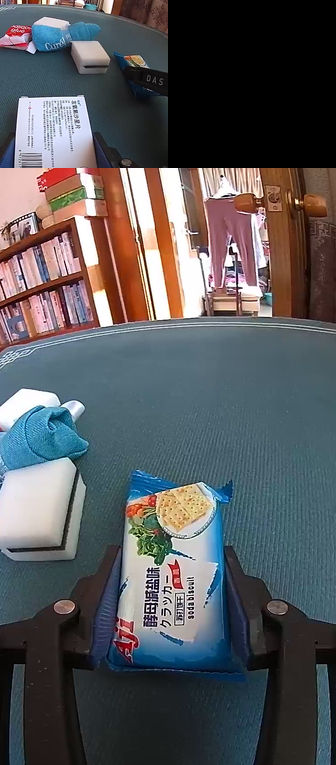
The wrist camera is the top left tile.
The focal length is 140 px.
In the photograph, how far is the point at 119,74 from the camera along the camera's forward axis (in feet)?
0.728

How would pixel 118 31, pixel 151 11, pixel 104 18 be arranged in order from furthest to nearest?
1. pixel 151 11
2. pixel 104 18
3. pixel 118 31

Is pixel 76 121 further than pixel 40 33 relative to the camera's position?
No

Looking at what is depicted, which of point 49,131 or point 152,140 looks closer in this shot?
point 49,131

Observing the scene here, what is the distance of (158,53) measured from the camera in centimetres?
33.3

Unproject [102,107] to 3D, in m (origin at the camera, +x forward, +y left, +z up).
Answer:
(0.166, -0.022, -0.028)

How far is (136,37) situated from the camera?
36.3 cm

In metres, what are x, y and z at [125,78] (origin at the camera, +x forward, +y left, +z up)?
(0.218, -0.067, 0.010)

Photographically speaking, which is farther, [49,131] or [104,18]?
[104,18]

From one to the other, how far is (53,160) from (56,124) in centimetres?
3.0

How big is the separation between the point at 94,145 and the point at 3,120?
95 mm

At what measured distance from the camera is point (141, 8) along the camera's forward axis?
813 millimetres

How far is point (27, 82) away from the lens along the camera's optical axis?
0.169 m

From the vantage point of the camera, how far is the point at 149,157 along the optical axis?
0.434ft

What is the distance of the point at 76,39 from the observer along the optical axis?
211mm

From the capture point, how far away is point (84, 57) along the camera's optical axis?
0.187 meters

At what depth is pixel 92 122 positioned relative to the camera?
0.489ft

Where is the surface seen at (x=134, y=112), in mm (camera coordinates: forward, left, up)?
(173, -66, -35)

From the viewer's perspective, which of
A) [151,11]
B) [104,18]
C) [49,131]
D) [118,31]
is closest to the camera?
[49,131]

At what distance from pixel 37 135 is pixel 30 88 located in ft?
0.254

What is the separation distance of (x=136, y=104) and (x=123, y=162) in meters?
0.118

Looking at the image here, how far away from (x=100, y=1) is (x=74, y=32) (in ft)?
14.505

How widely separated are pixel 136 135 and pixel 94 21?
32.8cm
